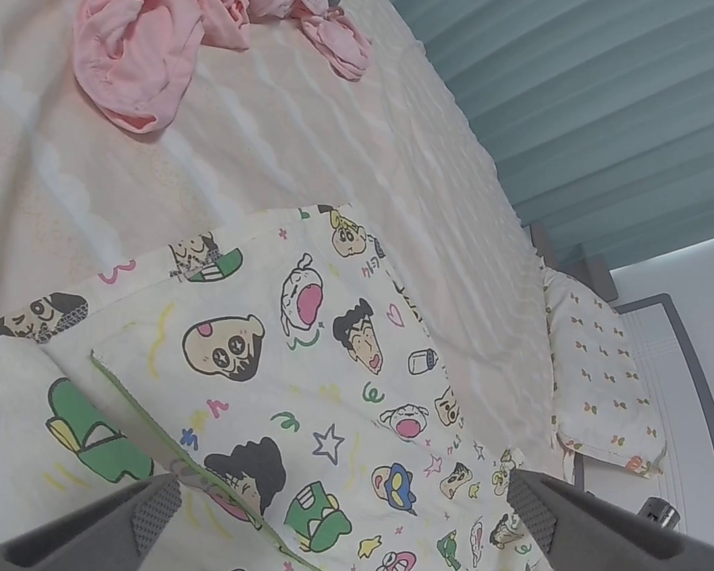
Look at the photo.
(1) Estimate the true distance between pixel (407, 256) and pixel (153, 390).
A. 92 cm
B. 44 cm
C. 30 cm
D. 63 cm
Solution: C
(2) How far is pixel (153, 390) from where the picture was taken?
A. 10 cm
B. 14 cm
Solution: B
(3) As seen in the photo, which lies farther from the camera: pixel (299, 473) or pixel (615, 281)?
A. pixel (299, 473)
B. pixel (615, 281)
Solution: B
(4) What is the distance between the camera and pixel (569, 21)?
A. 57 cm
B. 96 cm
C. 34 cm
Solution: B
(5) What's the depth to pixel (487, 557)?
A. 33 cm
B. 121 cm
C. 63 cm
Solution: A
(6) Distance, pixel (299, 473) to pixel (615, 281)?
A. 172 cm
B. 320 cm
C. 594 cm
Solution: A
(7) I'd like the distance from the camera to pixel (455, 139).
A. 39 cm
B. 80 cm
Solution: B
